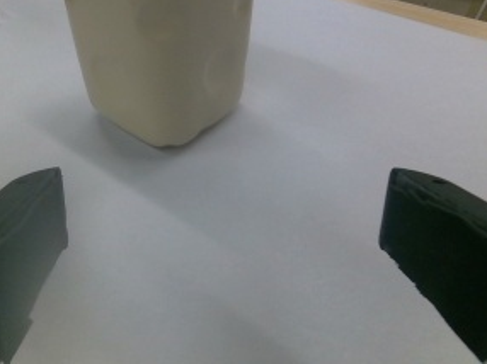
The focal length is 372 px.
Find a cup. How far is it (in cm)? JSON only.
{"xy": [157, 39], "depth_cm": 16.4}
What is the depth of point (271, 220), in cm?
18.2
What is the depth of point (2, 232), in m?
0.07
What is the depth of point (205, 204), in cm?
19.0
